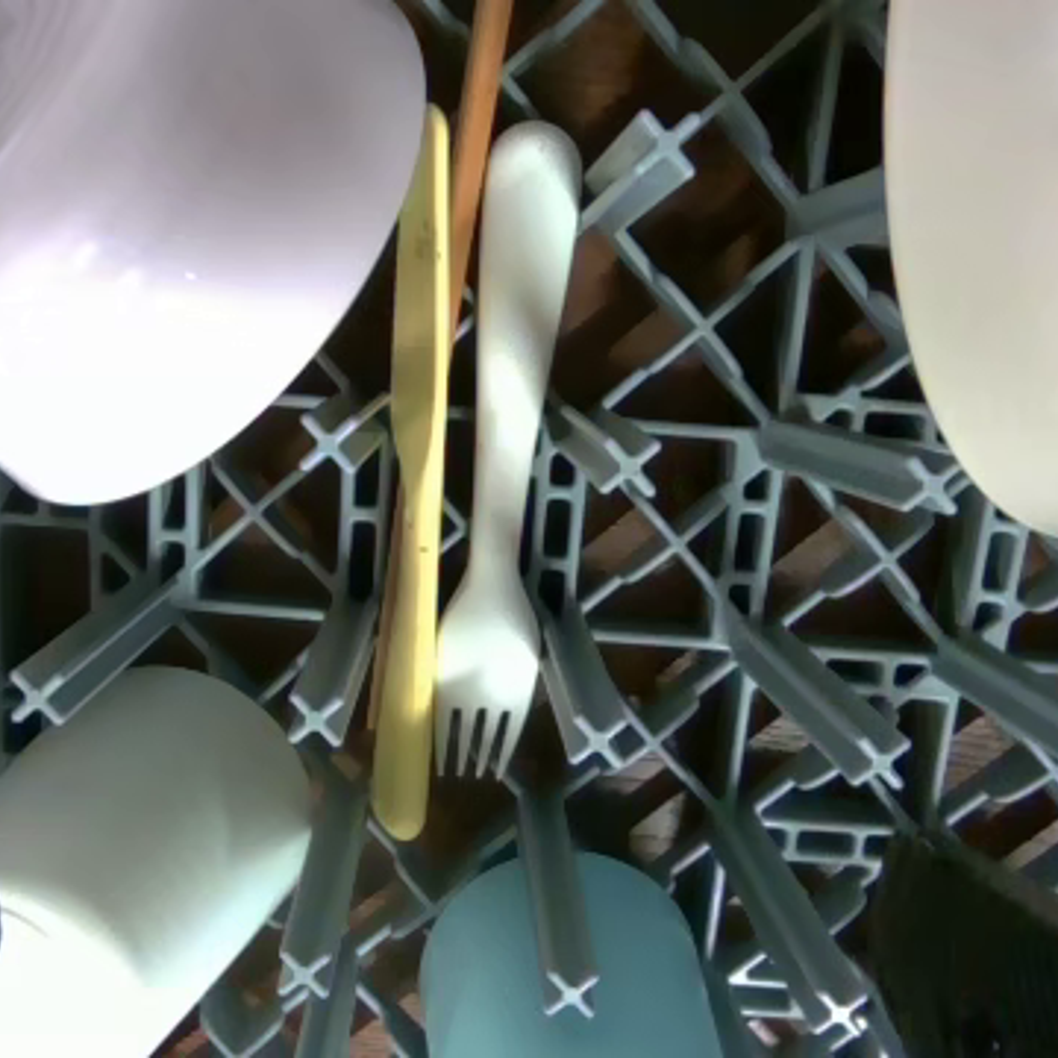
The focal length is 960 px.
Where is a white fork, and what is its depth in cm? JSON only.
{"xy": [504, 501], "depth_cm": 23.6}
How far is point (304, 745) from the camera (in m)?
0.26
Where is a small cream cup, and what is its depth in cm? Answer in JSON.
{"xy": [136, 856], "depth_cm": 19.0}
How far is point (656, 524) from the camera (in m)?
0.25
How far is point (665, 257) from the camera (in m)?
0.25
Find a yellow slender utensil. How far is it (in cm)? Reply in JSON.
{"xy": [418, 474], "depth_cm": 21.5}
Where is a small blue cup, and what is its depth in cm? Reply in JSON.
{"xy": [489, 977], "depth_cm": 22.5}
